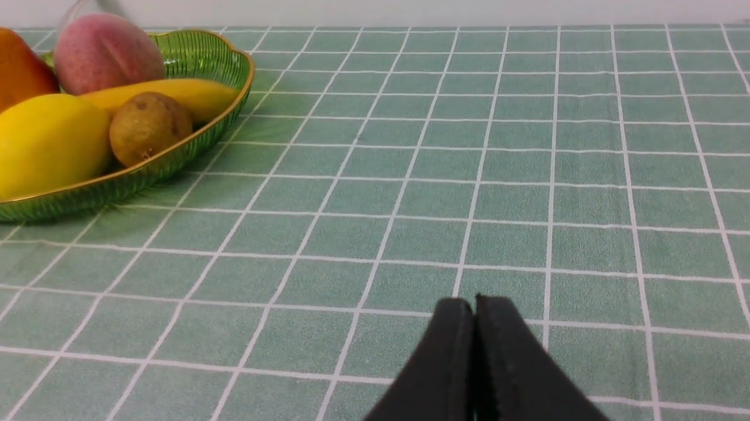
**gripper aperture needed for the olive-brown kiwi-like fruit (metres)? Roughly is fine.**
0.05 m

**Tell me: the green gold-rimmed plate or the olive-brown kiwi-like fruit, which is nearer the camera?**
the olive-brown kiwi-like fruit

